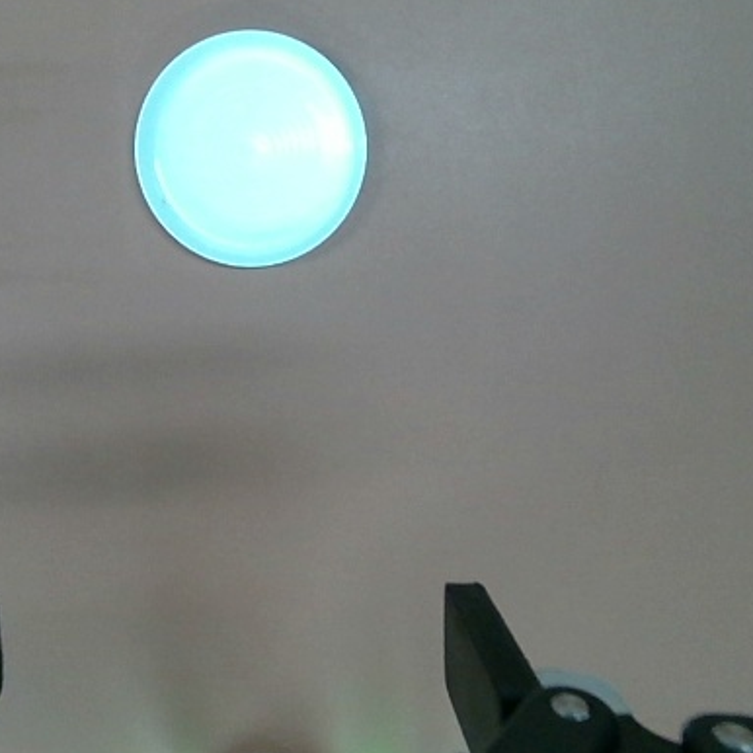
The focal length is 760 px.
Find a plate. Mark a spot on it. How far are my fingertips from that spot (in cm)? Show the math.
Where the fingertips would meet: at (222, 599), depth ≈ 16.4 cm
Plate: at (252, 131), depth ≈ 61.2 cm
Forward = object depth - fingertip depth = 61.2 - 16.4 = 44.8 cm
Right of the fingertips ≈ -0.5 cm
Down from the fingertips ≈ -21.7 cm
Total distance = √(forward² + right² + down²) = √(44.8² + (-0.5)² + (-21.7)²) = 49.8 cm
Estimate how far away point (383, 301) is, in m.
0.631
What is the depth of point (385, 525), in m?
0.661
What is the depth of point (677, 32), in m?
0.589
